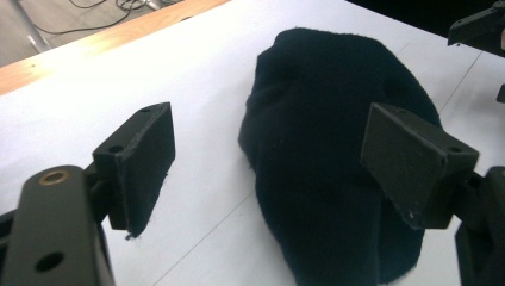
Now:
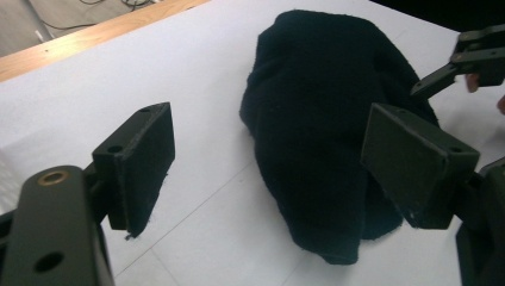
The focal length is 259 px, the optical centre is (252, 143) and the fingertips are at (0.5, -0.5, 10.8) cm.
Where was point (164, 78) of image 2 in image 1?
[158, 96]
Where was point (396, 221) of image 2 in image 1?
[409, 262]
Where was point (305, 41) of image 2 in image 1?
[309, 66]
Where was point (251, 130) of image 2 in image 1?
[251, 161]
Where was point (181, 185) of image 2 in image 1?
[176, 221]
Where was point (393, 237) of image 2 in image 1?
[408, 280]
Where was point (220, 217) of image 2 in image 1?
[219, 258]
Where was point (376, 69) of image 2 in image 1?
[388, 95]
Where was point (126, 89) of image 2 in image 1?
[118, 110]
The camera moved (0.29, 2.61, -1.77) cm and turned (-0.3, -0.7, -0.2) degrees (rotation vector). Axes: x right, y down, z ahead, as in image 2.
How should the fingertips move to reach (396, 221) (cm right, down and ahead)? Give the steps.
Same point in image 1: (409, 262)
Lens distortion: small
With the camera's turn undone = (409, 262) rotated by (0.3, 0.7, 0.2) degrees = (413, 262)
Disparity in y = 262 - 221 = 41 px
Pixels from centre = 262 - 143 = 119 px
Depth = (focal length × move down - pixels from centre × move ahead) / disparity = (259 × 2.61 - 119 × (-1.77)) / 41 = (675.99 - (-210.63)) / 41 = 886.62 / 41 = 21.6 cm
Right of the camera = (x - centre x) × depth / focal length = (396 - 252) × 21.6 / 259 = 12.0 cm
Down from the camera = (y - centre y) × depth / focal length = (221 - 143) × 21.6 / 259 = 6.5 cm
Offset = (right, down, depth) - fingertips = (12.0, 6.5, 21.6) - (0.5, -0.5, 10.8) = (11.5, 7.0, 10.8) cm
Between the fingers? no
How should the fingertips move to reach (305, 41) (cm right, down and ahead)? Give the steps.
Same point in image 1: (309, 66)
Lens distortion: small
With the camera's turn undone = (309, 66) rotated by (0.3, 0.7, 0.2) degrees = (313, 65)
Disparity in y = 65 - 41 = 24 px
Pixels from centre = 65 - 143 = -78 px
Depth = (focal length × move down - pixels from centre × move ahead) / disparity = (259 × 2.61 - (-78) × (-1.77)) / 24 = (675.99 - 138.06) / 24 = 537.93 / 24 = 22.4 cm
Right of the camera = (x - centre x) × depth / focal length = (305 - 252) × 22.4 / 259 = 4.6 cm
Down from the camera = (y - centre y) × depth / focal length = (41 - 143) × 22.4 / 259 = -8.8 cm
Offset = (right, down, depth) - fingertips = (4.6, -8.8, 22.4) - (0.5, -0.5, 10.8) = (4.1, -8.3, 11.6) cm
Between the fingers? no
